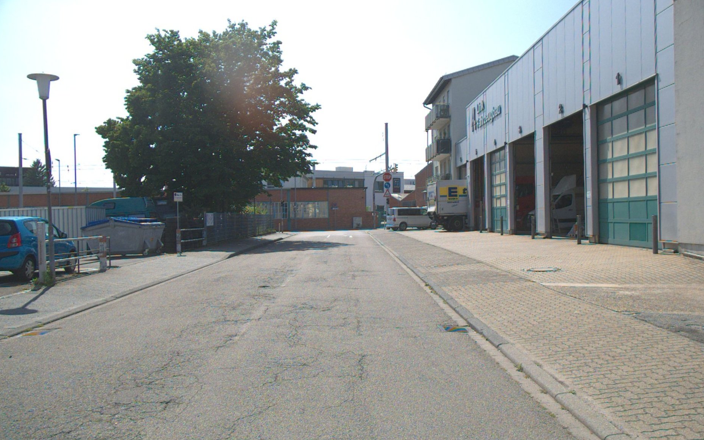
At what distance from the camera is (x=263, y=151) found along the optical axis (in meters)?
34.6

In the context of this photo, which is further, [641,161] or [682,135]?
[641,161]

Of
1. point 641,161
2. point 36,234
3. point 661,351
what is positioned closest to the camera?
point 661,351

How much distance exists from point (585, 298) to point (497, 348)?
3334mm

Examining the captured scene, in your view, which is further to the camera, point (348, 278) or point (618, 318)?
point (348, 278)

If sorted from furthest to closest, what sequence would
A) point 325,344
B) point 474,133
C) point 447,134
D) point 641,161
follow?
1. point 447,134
2. point 474,133
3. point 641,161
4. point 325,344

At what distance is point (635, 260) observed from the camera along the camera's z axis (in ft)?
50.7

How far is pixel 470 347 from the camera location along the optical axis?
733 cm

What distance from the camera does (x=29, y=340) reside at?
821 cm

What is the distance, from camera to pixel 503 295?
11146 millimetres

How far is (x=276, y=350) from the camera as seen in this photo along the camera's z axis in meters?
7.13

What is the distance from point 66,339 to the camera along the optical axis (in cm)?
822

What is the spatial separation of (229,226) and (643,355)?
33.1 m

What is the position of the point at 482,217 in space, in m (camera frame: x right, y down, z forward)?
(9.53, -0.17, 44.54)

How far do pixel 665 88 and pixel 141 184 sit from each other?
27.9m

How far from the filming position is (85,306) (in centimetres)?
1129

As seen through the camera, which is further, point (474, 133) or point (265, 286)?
point (474, 133)

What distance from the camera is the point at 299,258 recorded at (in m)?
22.4

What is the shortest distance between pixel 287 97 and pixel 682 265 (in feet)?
93.1

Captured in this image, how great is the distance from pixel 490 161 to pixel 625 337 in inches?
1270

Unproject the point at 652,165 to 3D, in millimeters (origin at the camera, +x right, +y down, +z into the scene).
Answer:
(8889, -1528, 17946)

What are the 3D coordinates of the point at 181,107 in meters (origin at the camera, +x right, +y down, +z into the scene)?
(-10.07, -6.31, 36.18)

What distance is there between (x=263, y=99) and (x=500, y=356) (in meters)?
34.0
